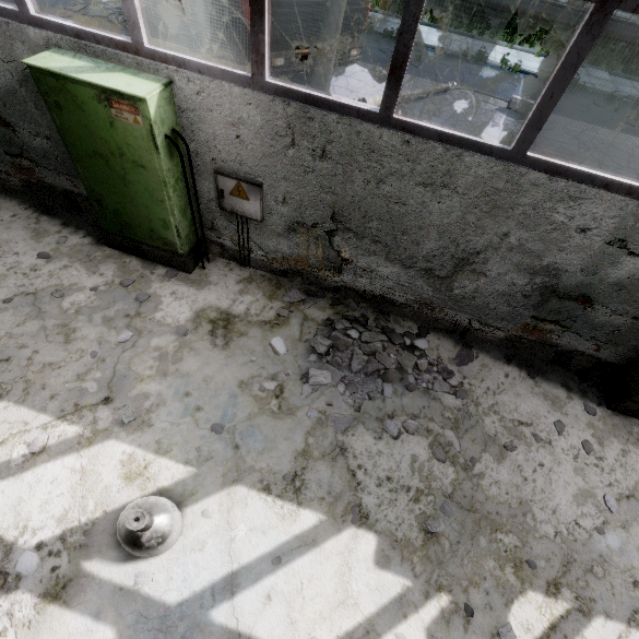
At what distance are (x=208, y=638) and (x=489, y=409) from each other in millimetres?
3962

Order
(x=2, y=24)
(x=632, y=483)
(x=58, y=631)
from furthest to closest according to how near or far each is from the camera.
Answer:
(x=632, y=483)
(x=2, y=24)
(x=58, y=631)

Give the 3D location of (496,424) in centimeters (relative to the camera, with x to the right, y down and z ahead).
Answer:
(233, 138, 456)

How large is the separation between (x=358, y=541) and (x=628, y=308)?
4141 mm

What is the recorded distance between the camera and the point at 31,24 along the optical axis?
148 inches

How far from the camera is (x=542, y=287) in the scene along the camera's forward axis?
14.1ft

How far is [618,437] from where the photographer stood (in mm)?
4667

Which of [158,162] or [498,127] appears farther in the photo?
[498,127]

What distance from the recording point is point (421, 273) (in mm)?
4688

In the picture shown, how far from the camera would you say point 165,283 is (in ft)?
17.2

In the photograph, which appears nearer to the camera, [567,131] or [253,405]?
[253,405]

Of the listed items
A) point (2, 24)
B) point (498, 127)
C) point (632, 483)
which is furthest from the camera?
point (498, 127)

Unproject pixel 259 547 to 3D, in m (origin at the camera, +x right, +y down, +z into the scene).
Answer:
(-0.59, 2.26, 3.48)

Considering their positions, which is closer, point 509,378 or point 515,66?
point 509,378

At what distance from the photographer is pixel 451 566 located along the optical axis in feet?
11.7

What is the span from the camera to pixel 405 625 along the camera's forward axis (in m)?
3.27

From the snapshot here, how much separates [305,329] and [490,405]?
2.76 m

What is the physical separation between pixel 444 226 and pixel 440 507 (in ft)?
10.4

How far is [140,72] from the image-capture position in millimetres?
3704

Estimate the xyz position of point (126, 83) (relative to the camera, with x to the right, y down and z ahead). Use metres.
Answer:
(-1.93, -2.37, 3.52)

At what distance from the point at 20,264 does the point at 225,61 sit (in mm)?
7573

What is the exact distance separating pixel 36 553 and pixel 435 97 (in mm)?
13517

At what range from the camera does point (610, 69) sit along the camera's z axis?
607 inches
